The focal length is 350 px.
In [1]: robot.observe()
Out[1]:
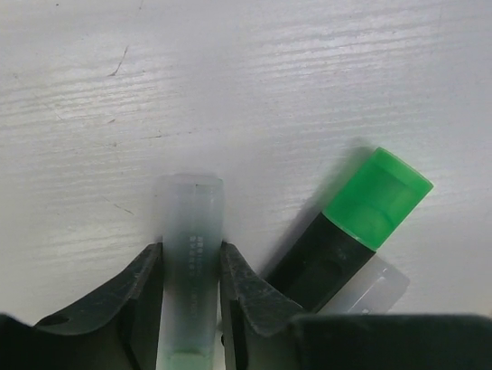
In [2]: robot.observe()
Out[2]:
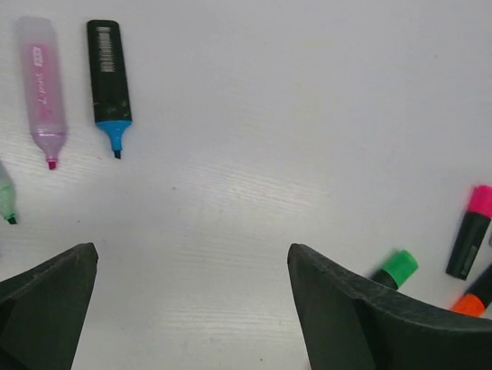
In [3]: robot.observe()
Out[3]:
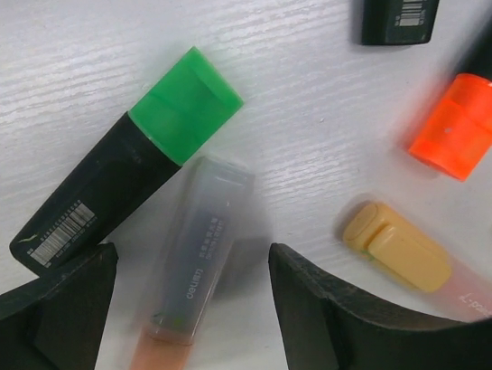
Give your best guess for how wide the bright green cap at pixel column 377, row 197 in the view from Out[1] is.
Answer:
Just about 3.2 cm.
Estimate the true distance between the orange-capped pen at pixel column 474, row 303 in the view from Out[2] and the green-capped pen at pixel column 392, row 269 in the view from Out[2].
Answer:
Straight line: 12.1 cm.
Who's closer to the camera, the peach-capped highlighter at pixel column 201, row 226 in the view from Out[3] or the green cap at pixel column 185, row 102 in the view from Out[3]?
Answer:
Pretty sure it's the green cap.
